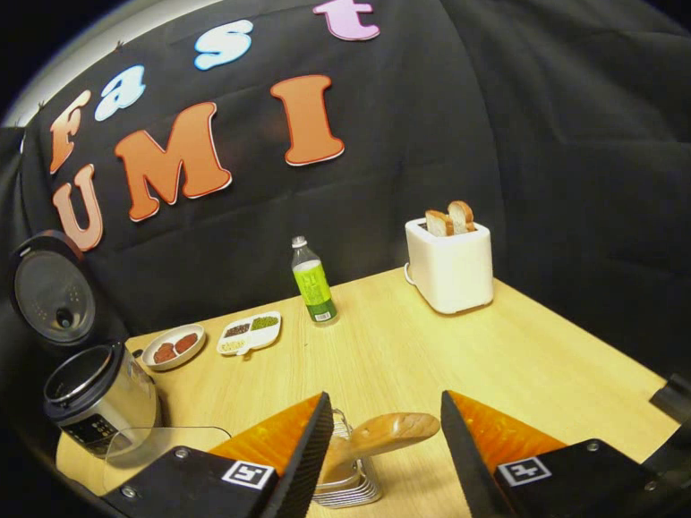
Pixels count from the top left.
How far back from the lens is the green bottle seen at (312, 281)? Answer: 567 millimeters
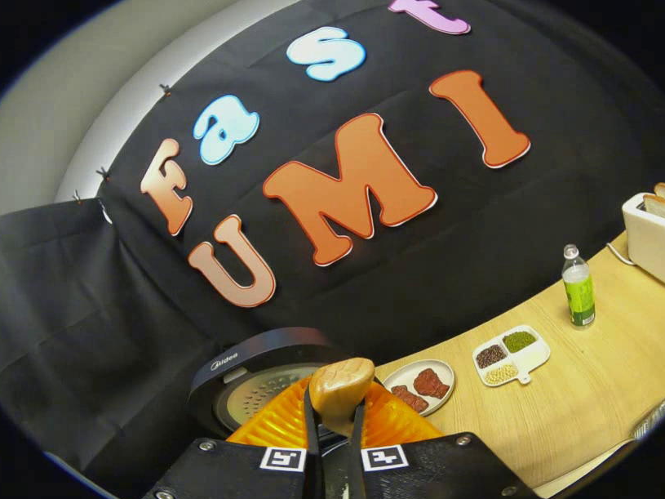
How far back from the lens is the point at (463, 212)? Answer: 592 millimeters
